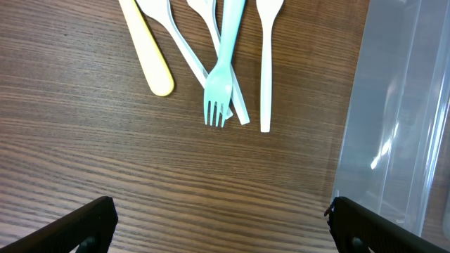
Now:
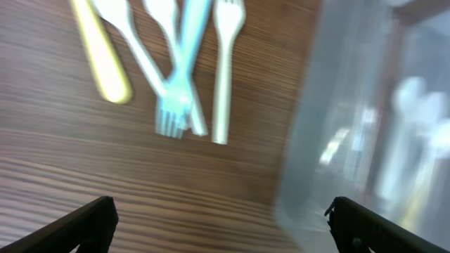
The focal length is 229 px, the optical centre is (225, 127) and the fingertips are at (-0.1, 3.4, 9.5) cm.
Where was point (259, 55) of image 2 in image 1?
[303, 37]
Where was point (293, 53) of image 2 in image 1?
[342, 31]
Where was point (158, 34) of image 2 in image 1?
[198, 24]
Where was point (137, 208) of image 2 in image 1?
[184, 197]
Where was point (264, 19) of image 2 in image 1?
out of view
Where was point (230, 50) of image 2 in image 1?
[271, 34]
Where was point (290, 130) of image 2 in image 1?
[341, 115]
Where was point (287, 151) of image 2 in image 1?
[341, 138]
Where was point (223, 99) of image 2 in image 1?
[267, 87]
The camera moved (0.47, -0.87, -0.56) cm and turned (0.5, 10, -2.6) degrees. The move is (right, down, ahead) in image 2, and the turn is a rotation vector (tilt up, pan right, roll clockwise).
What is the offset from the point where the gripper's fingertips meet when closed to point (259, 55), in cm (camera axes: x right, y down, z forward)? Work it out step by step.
Match in image 1: (303, 37)
Lens distortion: small
Without the rotation = (303, 37) rotated by (-0.5, -10, 2.6) degrees = (264, 46)
Parallax in y = 46 - 55 = -9 px, too small to triangulate
Depth by eye ~ 24.2 cm
Right of the camera = (x - centre x) * depth / focal length = (259 - 225) * 24.2 / 229 = 3.6 cm
Down from the camera = (y - centre y) * depth / focal length = (55 - 127) * 24.2 / 229 = -7.6 cm
From the fingertips = (right, down, depth) - fingertips = (3.6, -7.6, 24.2) - (-0.1, 3.4, 9.5) = (3.7, -11.0, 14.7) cm
If I closed now, would that point be between the fingertips? no
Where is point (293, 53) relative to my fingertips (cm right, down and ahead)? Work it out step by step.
Match in image 1: (342, 31)
Lens distortion: small
Without the rotation = (342, 31) rotated by (-0.5, -10, 2.6) degrees = (299, 44)
Parallax in y = 44 - 53 = -9 px, too small to triangulate
Depth by eye ~ 25.2 cm
Right of the camera = (x - centre x) * depth / focal length = (293 - 225) * 25.2 / 229 = 7.5 cm
Down from the camera = (y - centre y) * depth / focal length = (53 - 127) * 25.2 / 229 = -8.1 cm
From the fingertips = (right, down, depth) - fingertips = (7.5, -8.1, 25.2) - (-0.1, 3.4, 9.5) = (7.6, -11.5, 15.7) cm
If I closed now, would that point be between the fingertips? no
